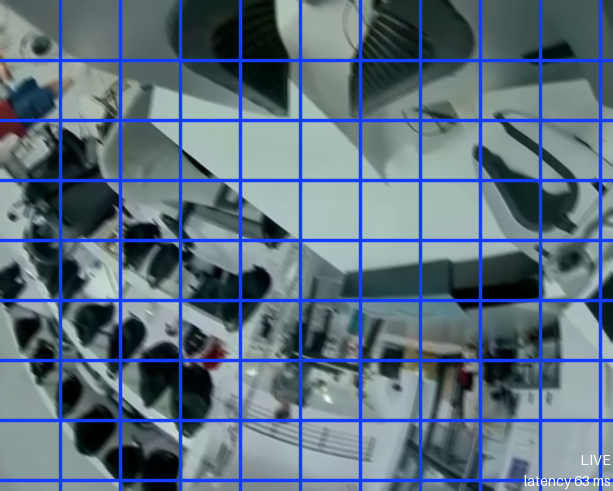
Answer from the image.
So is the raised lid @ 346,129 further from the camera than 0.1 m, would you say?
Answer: yes
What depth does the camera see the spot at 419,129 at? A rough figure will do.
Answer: about 0.16 m
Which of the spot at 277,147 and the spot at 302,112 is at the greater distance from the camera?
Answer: the spot at 277,147
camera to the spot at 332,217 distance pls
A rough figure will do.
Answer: about 0.34 m
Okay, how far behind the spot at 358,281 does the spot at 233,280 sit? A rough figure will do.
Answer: about 0.29 m
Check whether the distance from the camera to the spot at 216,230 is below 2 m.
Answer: yes
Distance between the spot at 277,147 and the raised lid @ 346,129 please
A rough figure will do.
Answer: about 0.10 m
